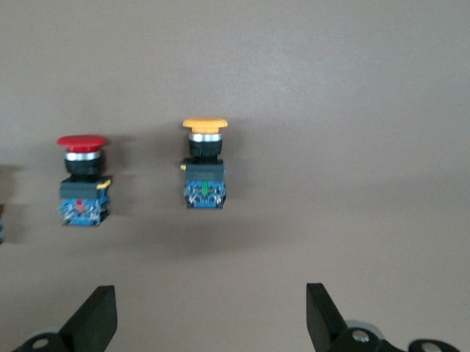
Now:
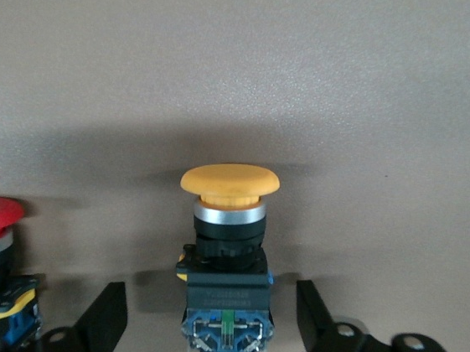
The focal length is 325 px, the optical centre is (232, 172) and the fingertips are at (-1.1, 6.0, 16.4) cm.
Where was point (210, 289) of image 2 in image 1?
[196, 171]
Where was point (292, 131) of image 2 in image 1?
[235, 102]
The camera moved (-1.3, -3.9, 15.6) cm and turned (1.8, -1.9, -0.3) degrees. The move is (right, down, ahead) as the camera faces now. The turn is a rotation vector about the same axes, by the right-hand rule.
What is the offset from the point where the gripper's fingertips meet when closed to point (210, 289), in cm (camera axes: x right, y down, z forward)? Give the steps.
In image 1: (196, 171)
Lens distortion: small
Without the rotation = (196, 171) rotated by (-1.8, 1.9, 0.3) degrees = (207, 181)
Shift in y = 181 − 289 = -108 px
Pixels from centre = 181 − 172 = 9 px
Depth = (focal length × move down − pixels from centre × move ahead) / shift = (325 × (-3.9) − 9 × 15.6) / (-108) = (-1267.5 − 140.4) / (-108) = -1407.9 / (-108) = 13.0 cm
Right of the camera = (x − centre x) × depth / focal length = (210 − 232) × 13.0 / 325 = -0.9 cm
Down from the camera = (y − centre y) × depth / focal length = (289 − 172) × 13.0 / 325 = 4.7 cm
From the fingertips = (right, down, depth) − fingertips = (-0.9, 4.7, 13.0) − (-1.1, 6.0, 16.4) = (0.2, -1.3, -3.4) cm
Between the fingers? maybe
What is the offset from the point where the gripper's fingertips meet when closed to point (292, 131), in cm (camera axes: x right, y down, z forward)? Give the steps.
In image 1: (235, 102)
Lens distortion: small
Without the rotation = (235, 102) rotated by (-1.8, 1.9, 0.3) degrees = (246, 113)
Shift in x = 246 − 292 = -46 px
Pixels from centre = 246 − 232 = 14 px
Depth = (focal length × move right − pixels from centre × move ahead) / shift = (325 × (-1.3) − 14 × 15.6) / (-46) = (-422.5 − 218.4) / (-46) = -640.9 / (-46) = 13.9 cm
Right of the camera = (x − centre x) × depth / focal length = (292 − 232) × 13.9 / 325 = 2.6 cm
Down from the camera = (y − centre y) × depth / focal length = (131 − 172) × 13.9 / 325 = -1.8 cm
From the fingertips = (right, down, depth) − fingertips = (2.6, -1.8, 13.9) − (-1.1, 6.0, 16.4) = (3.7, -7.8, -2.5) cm
Between the fingers? no
